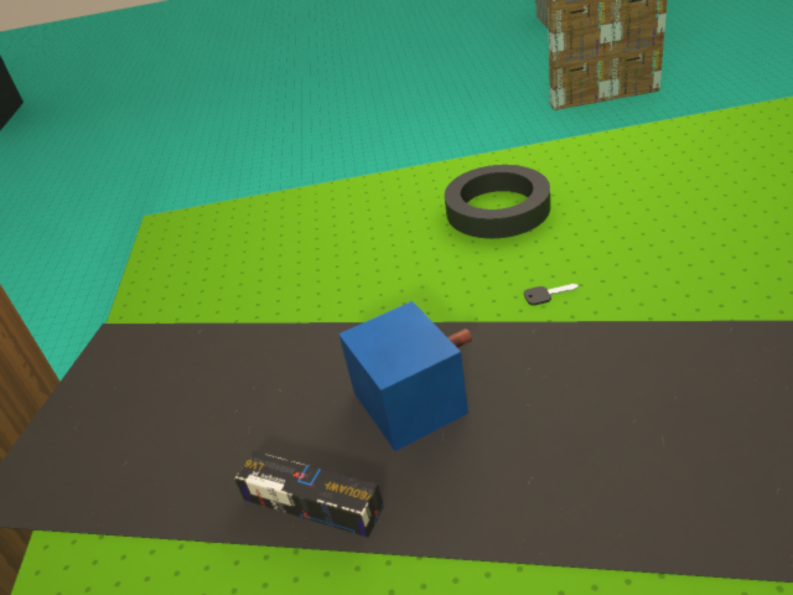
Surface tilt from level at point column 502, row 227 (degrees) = 90
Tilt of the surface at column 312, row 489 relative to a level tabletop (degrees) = 0
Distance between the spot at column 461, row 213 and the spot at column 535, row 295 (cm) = 13.3
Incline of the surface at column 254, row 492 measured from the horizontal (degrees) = 90
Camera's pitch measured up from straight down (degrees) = 52
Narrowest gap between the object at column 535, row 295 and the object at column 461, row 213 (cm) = 9.0
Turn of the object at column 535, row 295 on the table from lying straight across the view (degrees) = 10
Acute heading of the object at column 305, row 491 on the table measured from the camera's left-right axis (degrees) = 23
